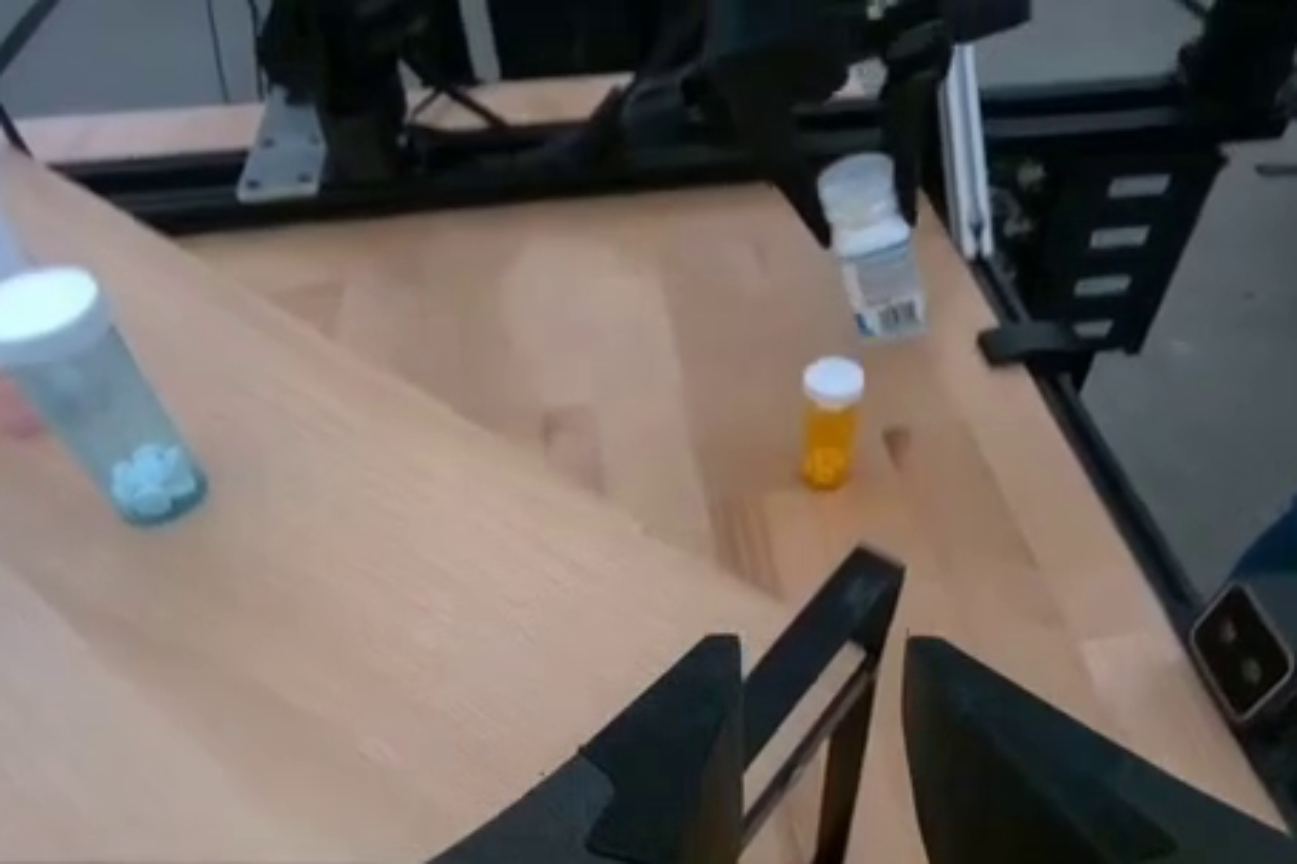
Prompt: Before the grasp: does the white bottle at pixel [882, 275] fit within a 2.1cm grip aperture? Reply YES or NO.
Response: NO.

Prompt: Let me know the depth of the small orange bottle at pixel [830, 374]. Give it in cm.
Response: Approx. 41.0cm.

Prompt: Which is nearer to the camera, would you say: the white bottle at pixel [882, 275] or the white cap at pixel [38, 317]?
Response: The white cap.

